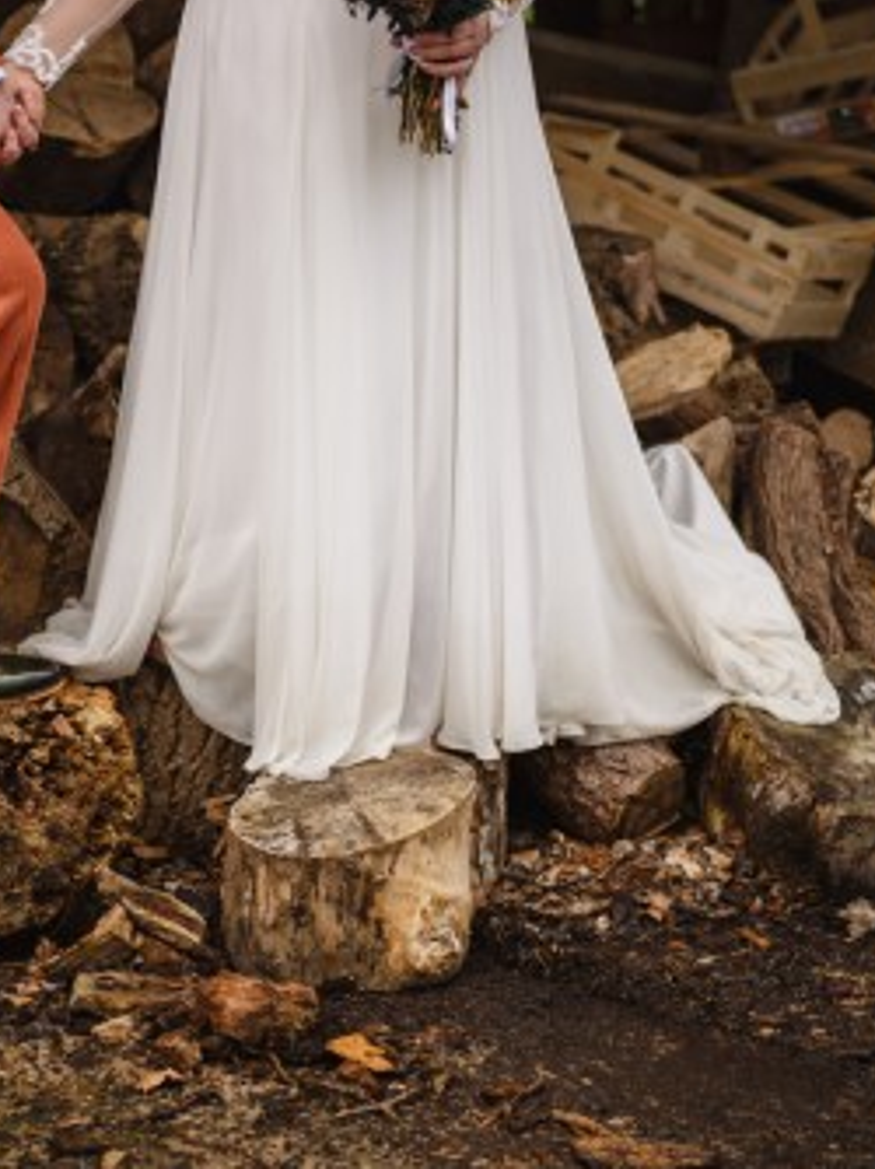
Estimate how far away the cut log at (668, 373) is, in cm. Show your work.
Opposite edges: (622, 392), (735, 346)
Physical size ≈ 30.2 cm
Size in the image = √((735 − 622)² + (392 − 346)²) = 122 px
Focal length ≈ 2730 px
Distance from the camera = focal length × physical size ÷ size in the image = 2730 × 30.2 ÷ 122 = 675.8 cm
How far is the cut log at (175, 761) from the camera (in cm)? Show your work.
Opposite edges: (157, 661), (182, 860)
Physical size ≈ 40.6 cm
Size in the image = √((182 − 157)² + (860 − 661)²) = 201 px
Distance from the camera = focal length × physical size ÷ size in the image = 2730 × 40.6 ÷ 201 = 551.4 cm
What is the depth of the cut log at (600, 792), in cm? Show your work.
Opposite edges: (515, 782), (686, 778)
Physical size ≈ 35.1 cm
Size in the image = √((686 − 515)² + (782 − 778)²) = 171 px
Distance from the camera = focal length × physical size ÷ size in the image = 2730 × 35.1 ÷ 171 = 560.4 cm
